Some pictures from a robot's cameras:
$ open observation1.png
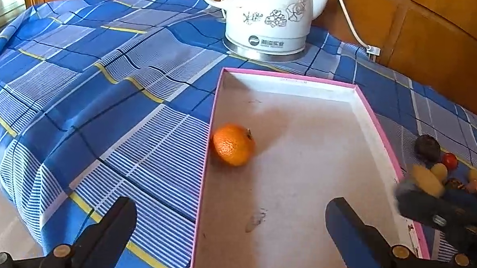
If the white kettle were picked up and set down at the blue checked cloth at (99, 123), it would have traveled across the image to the left.
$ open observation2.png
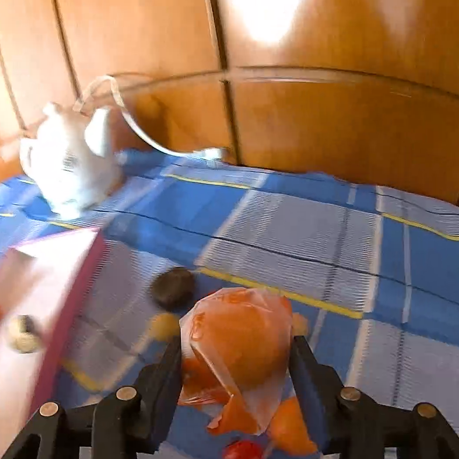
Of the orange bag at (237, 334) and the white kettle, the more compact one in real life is the orange bag.
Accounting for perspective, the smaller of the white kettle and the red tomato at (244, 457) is the red tomato.
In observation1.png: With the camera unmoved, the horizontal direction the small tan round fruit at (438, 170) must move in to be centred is left.
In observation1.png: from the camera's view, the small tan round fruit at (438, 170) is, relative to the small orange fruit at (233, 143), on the right.
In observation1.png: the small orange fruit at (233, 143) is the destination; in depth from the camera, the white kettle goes closer
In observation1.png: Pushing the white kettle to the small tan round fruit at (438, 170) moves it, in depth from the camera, closer
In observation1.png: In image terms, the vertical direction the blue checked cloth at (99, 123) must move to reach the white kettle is up.
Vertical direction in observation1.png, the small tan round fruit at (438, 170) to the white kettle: up.
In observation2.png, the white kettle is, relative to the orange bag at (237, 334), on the left.
